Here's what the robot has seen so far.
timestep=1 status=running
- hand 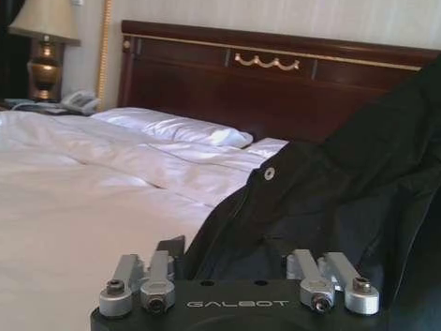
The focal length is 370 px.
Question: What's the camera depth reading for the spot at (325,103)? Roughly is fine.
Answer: Close to 1.9 m.

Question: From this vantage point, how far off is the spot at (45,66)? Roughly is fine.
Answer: The depth is 2.4 m.

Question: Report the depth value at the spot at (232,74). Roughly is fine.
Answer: Roughly 2.1 m.

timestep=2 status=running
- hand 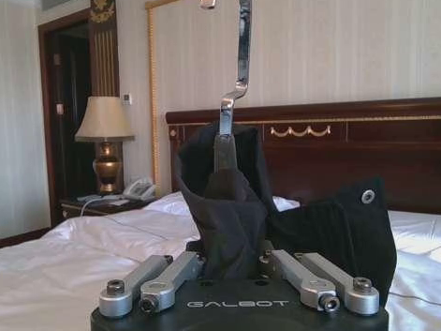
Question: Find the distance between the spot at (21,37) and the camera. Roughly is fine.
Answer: Roughly 3.5 m from the viewpoint.

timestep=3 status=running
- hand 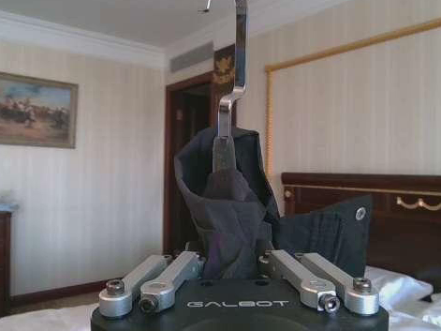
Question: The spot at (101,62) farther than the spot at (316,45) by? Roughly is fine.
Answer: 1.1 m more distance.

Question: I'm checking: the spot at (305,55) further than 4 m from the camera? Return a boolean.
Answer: false

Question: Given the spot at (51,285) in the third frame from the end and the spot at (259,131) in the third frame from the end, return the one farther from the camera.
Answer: the spot at (259,131) in the third frame from the end

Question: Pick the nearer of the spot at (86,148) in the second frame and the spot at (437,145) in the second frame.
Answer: the spot at (437,145) in the second frame

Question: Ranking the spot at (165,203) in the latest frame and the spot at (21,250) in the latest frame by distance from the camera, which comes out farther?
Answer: the spot at (165,203) in the latest frame

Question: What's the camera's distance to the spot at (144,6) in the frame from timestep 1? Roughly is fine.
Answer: 2.3 m.

